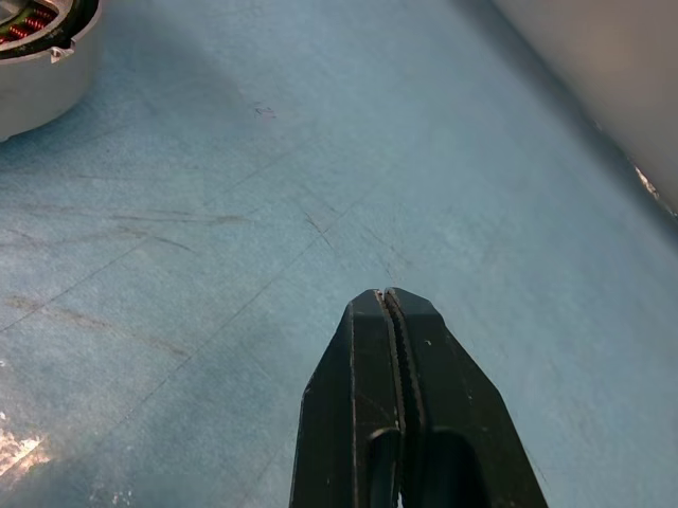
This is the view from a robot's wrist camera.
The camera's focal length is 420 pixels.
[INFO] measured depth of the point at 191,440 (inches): 4.3
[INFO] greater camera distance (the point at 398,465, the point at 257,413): point at 257,413
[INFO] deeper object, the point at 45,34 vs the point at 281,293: point at 281,293
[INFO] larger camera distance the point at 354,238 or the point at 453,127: point at 453,127
